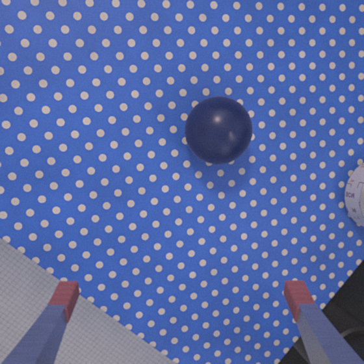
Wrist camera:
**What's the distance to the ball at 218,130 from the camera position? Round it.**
That's 31 cm.

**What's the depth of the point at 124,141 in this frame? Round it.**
Close to 36 cm.

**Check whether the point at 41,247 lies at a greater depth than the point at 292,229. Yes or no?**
no

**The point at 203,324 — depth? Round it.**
The camera is 40 cm from the point at 203,324.

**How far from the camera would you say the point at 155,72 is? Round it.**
Its depth is about 36 cm.

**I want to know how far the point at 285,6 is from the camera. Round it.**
38 cm from the camera.

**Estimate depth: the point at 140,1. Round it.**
Somewhere near 35 cm.

